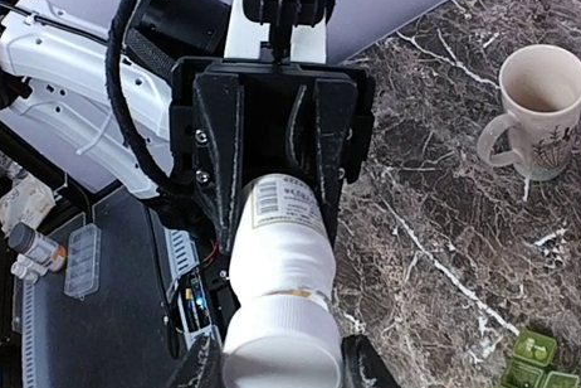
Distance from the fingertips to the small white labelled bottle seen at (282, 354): 1.4cm.
